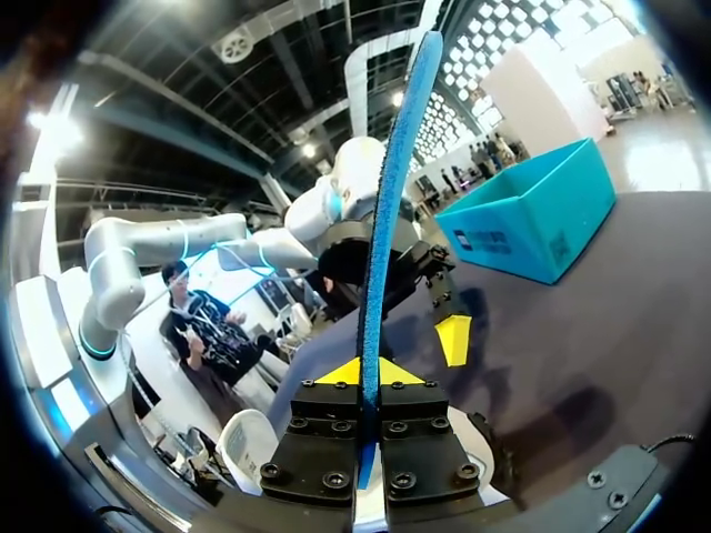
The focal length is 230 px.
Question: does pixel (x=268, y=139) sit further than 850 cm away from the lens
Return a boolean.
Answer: False

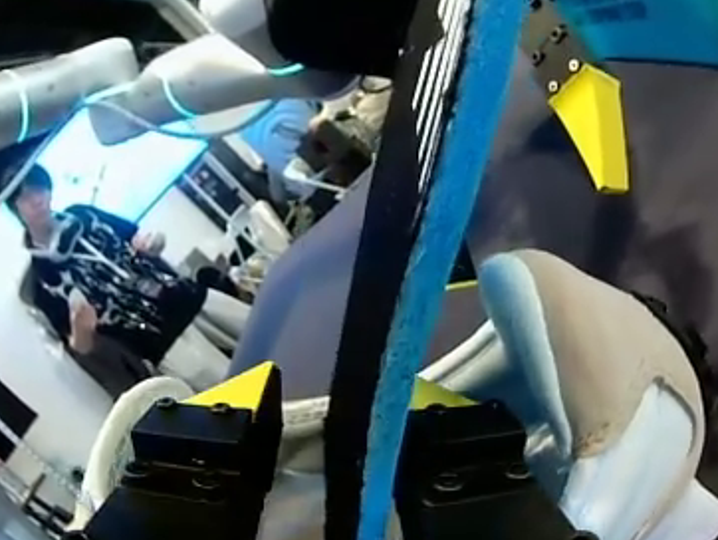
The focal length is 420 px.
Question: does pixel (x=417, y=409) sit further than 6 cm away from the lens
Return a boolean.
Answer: True

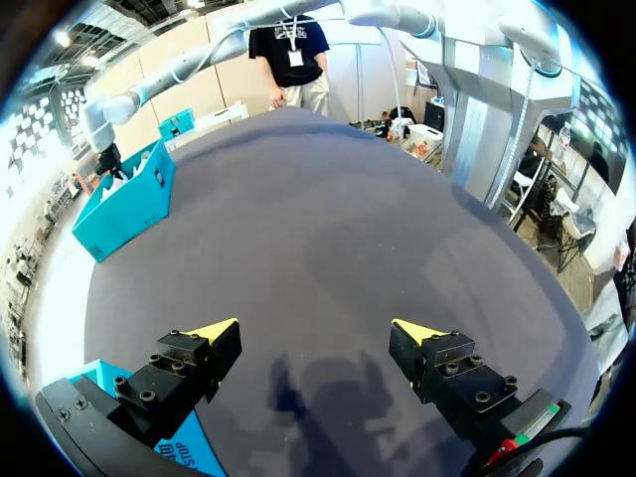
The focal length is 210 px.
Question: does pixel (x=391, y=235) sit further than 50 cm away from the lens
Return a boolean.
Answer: False

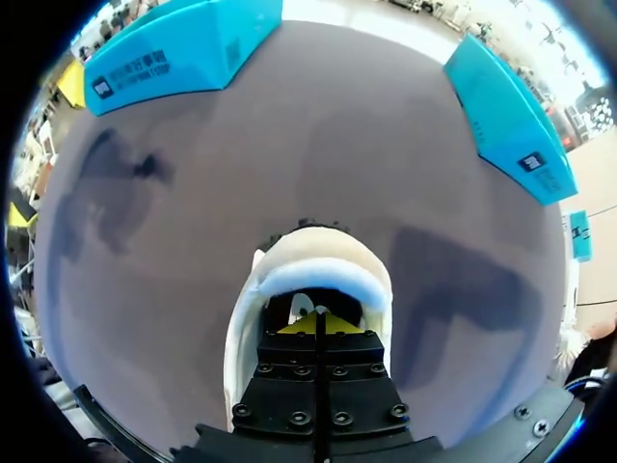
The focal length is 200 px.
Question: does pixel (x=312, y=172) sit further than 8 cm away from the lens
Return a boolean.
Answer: True

